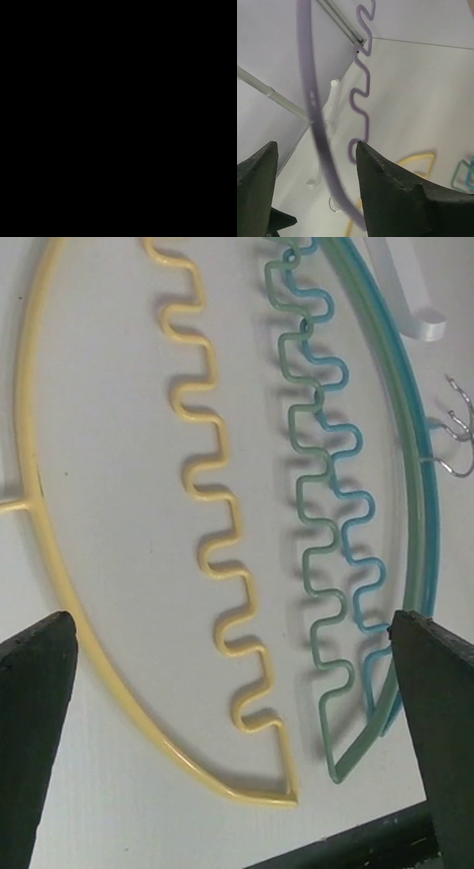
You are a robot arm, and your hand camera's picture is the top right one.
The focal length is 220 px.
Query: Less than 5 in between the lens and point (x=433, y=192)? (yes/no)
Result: Yes
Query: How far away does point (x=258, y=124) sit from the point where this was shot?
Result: ~72.1 cm
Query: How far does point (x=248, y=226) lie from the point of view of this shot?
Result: ~7.8 cm
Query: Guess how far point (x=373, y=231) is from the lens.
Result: ~10.4 cm
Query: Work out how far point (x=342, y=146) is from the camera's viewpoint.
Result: ~65.7 cm
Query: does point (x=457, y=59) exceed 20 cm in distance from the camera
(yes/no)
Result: Yes
